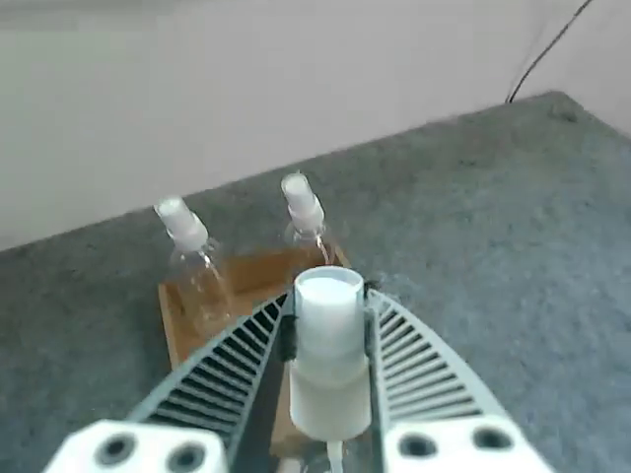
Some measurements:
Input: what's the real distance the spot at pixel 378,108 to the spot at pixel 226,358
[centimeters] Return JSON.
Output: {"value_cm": 49.0}
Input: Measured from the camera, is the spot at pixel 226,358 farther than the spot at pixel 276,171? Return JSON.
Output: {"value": false}
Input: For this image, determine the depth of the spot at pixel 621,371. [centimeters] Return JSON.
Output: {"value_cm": 35.8}
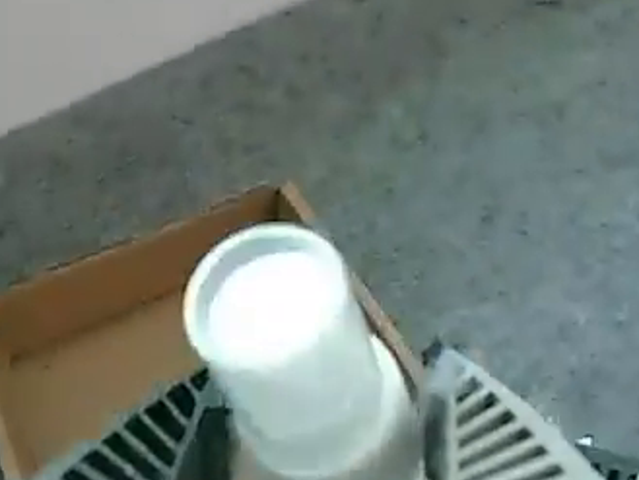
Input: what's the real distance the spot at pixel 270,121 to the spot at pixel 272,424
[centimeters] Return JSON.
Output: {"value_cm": 38.3}
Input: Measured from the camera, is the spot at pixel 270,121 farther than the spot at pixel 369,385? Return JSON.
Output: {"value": true}
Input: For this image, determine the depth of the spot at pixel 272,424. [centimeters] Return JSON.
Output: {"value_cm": 10.9}
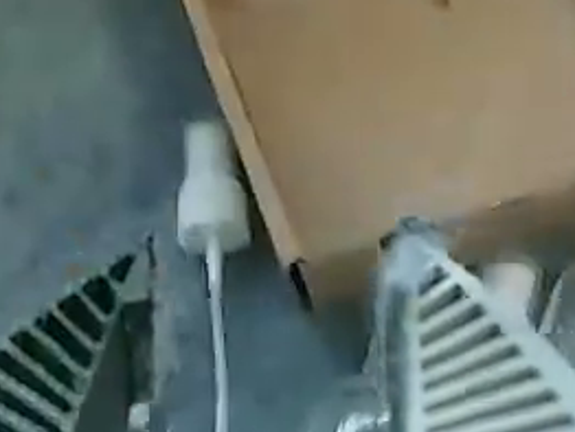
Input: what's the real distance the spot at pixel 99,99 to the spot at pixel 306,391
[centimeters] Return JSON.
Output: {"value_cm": 12.7}
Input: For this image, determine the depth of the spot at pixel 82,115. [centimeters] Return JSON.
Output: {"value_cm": 34.6}
